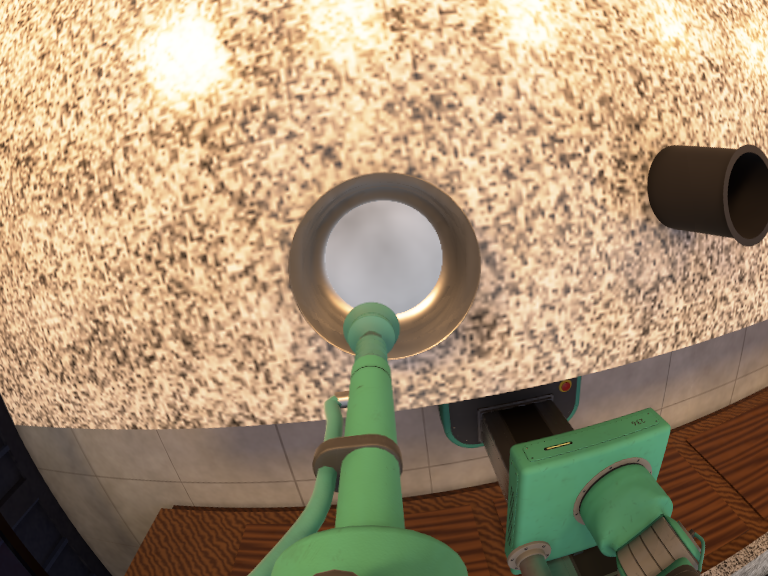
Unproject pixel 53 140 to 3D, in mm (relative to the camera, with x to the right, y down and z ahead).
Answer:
(-430, -192, 367)

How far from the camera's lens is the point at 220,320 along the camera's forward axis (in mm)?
437

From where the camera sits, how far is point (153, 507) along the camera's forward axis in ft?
5.49

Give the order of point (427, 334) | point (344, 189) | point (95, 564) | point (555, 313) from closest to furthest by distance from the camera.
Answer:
point (344, 189) < point (427, 334) < point (555, 313) < point (95, 564)

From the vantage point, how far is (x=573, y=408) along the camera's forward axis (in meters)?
1.25

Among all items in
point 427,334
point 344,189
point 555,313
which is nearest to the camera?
point 344,189

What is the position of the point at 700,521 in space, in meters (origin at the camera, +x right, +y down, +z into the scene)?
(1.249, 0.921, 1.026)

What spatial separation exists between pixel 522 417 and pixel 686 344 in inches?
29.72

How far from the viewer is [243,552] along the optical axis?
1.34 m

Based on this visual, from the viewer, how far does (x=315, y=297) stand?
401 millimetres

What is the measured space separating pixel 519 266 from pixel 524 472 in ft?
1.15

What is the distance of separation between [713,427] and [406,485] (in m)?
1.63

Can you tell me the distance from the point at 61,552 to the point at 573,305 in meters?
3.15

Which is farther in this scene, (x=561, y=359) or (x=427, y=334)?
(x=561, y=359)

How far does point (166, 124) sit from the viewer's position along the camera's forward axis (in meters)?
0.38

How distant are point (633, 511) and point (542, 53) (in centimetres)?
67.1

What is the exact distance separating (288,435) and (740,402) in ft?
8.14

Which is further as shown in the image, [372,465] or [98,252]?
[98,252]

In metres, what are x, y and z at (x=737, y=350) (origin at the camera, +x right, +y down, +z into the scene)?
(1.900, 0.336, 1.529)

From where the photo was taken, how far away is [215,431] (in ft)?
5.03

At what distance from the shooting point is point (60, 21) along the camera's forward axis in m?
0.32

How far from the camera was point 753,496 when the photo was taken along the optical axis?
3.268ft

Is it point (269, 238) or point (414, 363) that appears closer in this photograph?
point (269, 238)
